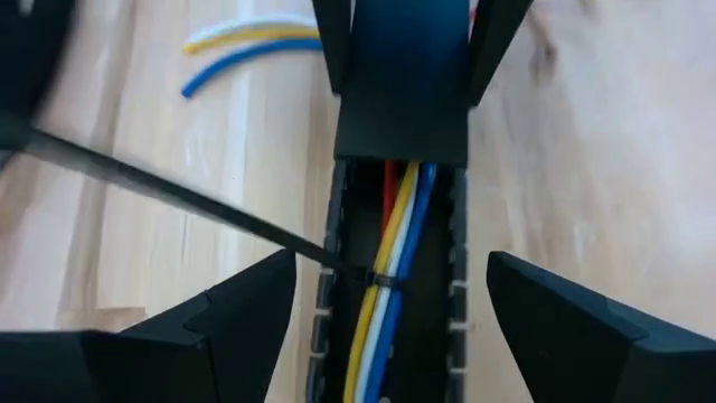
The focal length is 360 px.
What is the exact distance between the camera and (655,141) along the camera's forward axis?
19.3 centimetres

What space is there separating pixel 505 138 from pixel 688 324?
12.0 cm

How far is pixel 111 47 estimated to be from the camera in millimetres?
232

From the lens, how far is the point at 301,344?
16.6 centimetres

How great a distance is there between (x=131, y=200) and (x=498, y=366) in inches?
8.01

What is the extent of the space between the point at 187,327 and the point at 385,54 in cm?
13.1

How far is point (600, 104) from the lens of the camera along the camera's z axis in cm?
20.1

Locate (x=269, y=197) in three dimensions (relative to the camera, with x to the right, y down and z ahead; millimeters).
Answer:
(-49, -4, 194)

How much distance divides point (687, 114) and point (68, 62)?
367mm

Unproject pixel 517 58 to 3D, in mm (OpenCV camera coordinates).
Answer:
(93, -87, 213)

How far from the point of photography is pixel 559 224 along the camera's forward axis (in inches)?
7.13

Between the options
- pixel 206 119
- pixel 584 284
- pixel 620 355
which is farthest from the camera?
pixel 206 119

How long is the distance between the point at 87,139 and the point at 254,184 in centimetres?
10.7

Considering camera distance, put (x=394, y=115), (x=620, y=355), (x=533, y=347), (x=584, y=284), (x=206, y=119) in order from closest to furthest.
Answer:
(x=620, y=355) → (x=533, y=347) → (x=394, y=115) → (x=584, y=284) → (x=206, y=119)

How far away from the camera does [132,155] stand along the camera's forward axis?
206 mm

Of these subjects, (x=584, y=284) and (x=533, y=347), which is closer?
(x=533, y=347)

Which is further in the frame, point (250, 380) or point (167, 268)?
point (167, 268)

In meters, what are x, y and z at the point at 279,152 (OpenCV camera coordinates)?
(-0.046, -0.029, 0.202)

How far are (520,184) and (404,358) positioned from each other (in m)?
0.106

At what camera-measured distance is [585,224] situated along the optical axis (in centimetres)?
18.1

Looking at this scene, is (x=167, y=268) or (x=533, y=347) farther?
(x=167, y=268)

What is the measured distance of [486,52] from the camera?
5.53 inches

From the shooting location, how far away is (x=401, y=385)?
0.495ft
